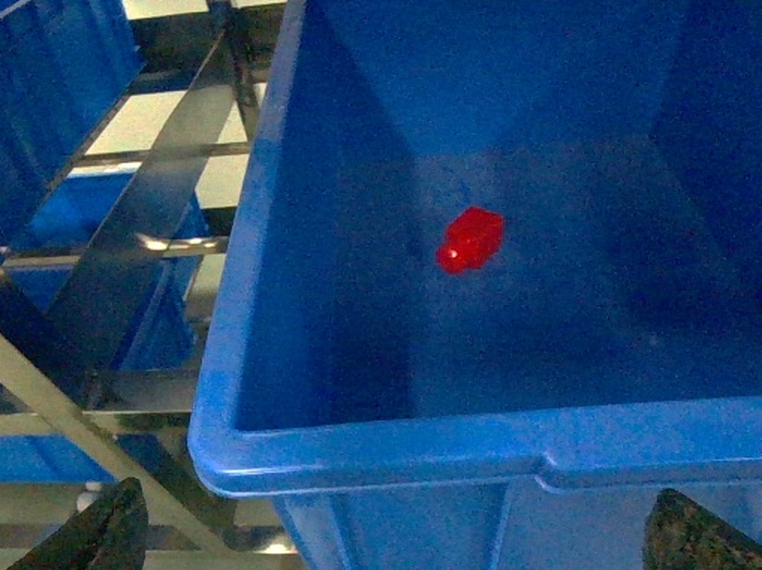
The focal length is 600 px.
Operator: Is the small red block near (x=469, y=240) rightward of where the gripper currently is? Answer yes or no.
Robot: Yes
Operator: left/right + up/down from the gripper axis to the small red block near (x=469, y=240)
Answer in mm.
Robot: Right: 94 mm, down: 88 mm
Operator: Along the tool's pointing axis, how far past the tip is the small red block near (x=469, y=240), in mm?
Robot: 403 mm
